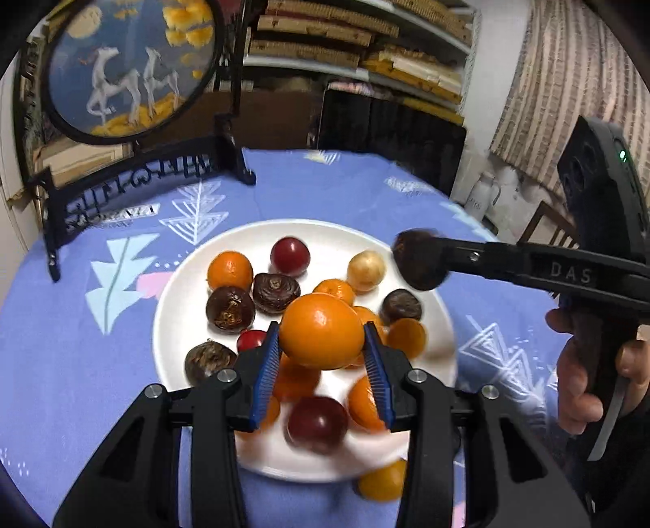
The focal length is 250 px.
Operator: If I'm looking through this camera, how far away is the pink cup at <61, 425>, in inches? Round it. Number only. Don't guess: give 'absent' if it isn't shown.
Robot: absent
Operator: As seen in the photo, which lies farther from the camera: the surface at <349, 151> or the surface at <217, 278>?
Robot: surface at <349, 151>
